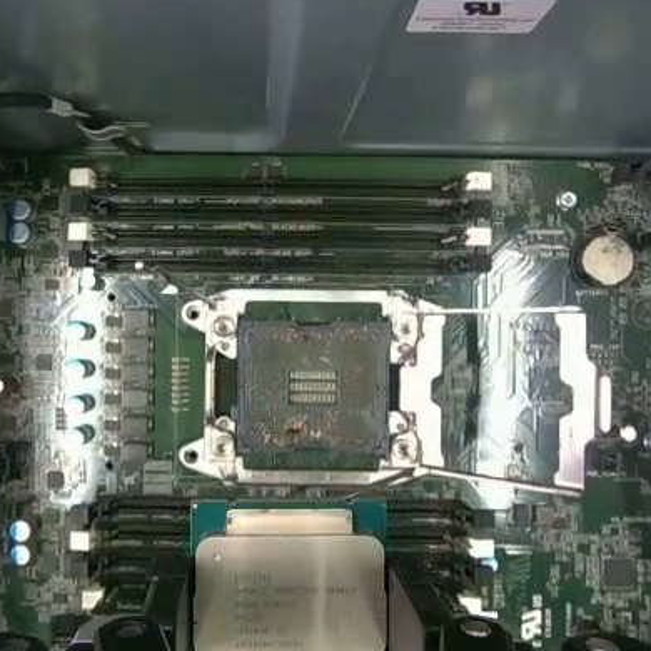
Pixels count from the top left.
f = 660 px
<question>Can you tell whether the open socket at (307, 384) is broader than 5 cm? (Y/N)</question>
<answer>Y.</answer>
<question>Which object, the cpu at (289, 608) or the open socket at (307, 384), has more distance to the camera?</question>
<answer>open socket</answer>
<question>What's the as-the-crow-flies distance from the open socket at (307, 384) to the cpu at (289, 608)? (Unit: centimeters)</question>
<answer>11.7</answer>
